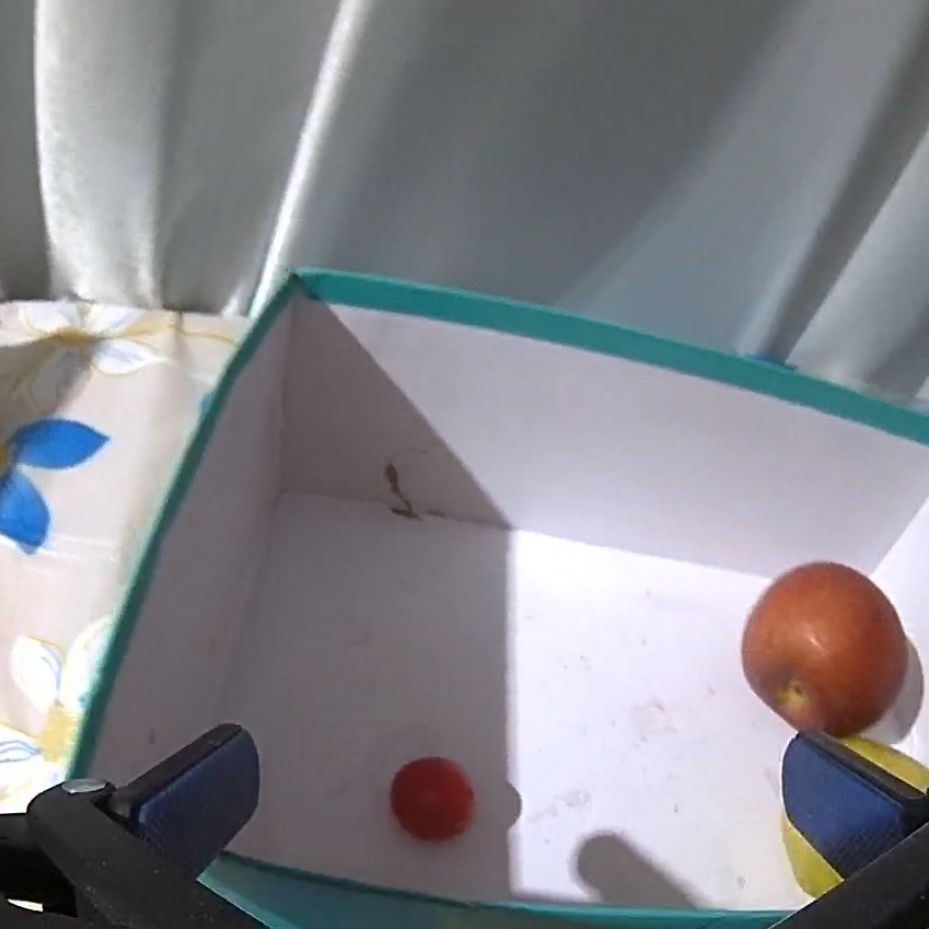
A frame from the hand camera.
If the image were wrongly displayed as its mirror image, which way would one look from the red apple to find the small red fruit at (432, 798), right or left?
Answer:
Right.
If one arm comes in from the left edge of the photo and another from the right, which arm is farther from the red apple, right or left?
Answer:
Left.
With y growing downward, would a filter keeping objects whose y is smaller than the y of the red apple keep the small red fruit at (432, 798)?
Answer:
No.
